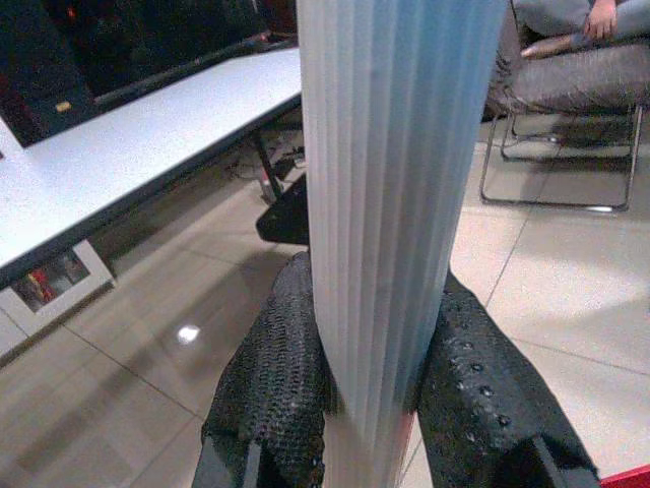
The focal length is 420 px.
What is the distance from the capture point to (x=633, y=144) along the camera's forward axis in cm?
114.7

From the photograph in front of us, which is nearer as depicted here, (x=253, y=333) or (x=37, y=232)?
(x=253, y=333)

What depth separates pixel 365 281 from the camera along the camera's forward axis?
0.190ft

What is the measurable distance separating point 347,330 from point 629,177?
1484mm

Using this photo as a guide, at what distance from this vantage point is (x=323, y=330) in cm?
6.7

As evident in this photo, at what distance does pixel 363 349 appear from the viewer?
64 mm

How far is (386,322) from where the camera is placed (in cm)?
6.1

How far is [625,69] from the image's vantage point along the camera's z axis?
1.155m

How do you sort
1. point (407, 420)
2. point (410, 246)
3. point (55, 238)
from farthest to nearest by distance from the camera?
point (55, 238), point (407, 420), point (410, 246)

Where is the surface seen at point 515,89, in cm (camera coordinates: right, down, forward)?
(57.5, -47.2, 126.7)

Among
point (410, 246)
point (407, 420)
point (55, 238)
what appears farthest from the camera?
point (55, 238)

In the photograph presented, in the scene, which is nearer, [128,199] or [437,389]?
[437,389]

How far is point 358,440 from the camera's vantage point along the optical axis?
8.0 cm

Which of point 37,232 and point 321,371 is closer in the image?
point 321,371

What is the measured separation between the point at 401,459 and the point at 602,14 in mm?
1762

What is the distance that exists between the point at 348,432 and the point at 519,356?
3.5cm

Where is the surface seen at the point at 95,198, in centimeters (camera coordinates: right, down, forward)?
(-33.3, -6.3, 58.6)

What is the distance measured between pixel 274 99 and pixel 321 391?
76.6 cm

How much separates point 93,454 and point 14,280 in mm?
727

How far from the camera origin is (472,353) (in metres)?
0.065

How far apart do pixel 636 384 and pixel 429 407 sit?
40.74 inches

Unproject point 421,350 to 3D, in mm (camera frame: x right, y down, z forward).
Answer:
(15, 18, 68)

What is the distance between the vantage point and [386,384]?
6.9 centimetres
